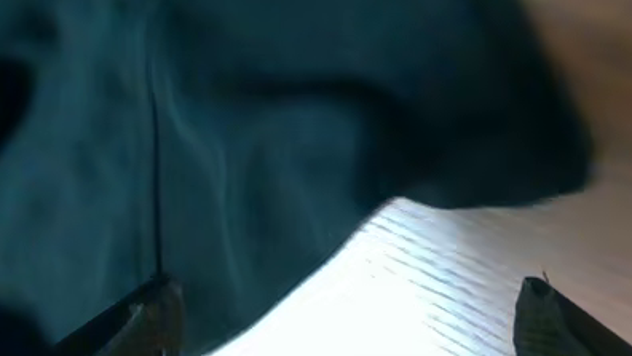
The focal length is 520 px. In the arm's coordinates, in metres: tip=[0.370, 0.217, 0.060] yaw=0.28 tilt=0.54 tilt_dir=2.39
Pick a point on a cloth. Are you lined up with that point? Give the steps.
Cloth: at (243, 51)
Spot straight below the gripper: (416, 247)
Gap right in the image ≈ -0.060 m
Gap up in the image ≈ 0.064 m
Image right, in the arm's axes = (cos(yaw), sin(yaw)) = (cos(0.28), sin(0.28)) = (0.961, 0.276)
Image up, in the arm's axes = (-sin(yaw), cos(yaw)) = (-0.276, 0.961)
Move = gap right · image right + gap up · image up = -0.060 · (0.961, 0.276) + 0.064 · (-0.276, 0.961) = (-0.075, 0.045) m
Target = tip + move = (0.370, 0.217) + (-0.075, 0.045) = (0.295, 0.262) m
Length of the move = √((-0.075)² + 0.045²) = 0.087 m
Lined up (within 0.02 m)? 0.087 ≥ 0.02, so no
